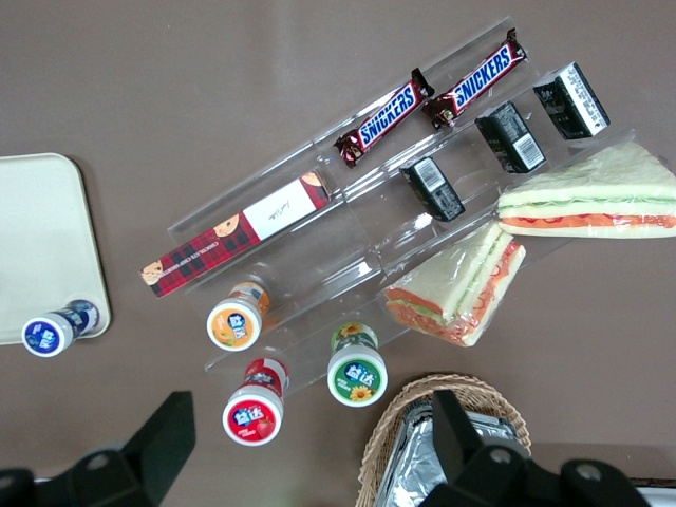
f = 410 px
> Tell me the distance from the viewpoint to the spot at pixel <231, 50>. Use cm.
52.7
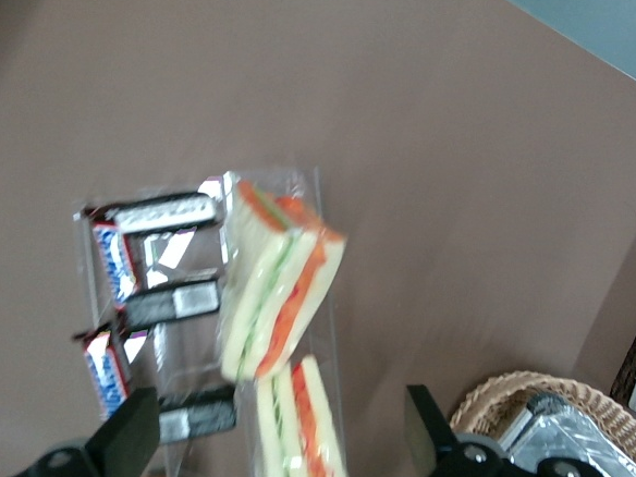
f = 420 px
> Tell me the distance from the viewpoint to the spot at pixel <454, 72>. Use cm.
50.5
